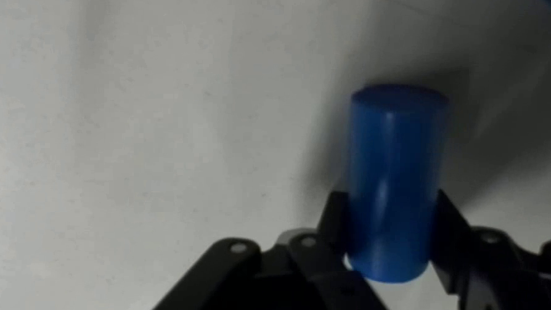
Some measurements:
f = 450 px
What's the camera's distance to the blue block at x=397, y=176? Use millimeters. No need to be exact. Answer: 134 millimeters
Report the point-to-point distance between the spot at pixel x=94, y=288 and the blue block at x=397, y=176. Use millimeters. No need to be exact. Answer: 117 millimeters
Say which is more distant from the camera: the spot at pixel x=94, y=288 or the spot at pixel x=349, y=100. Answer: The spot at pixel x=94, y=288
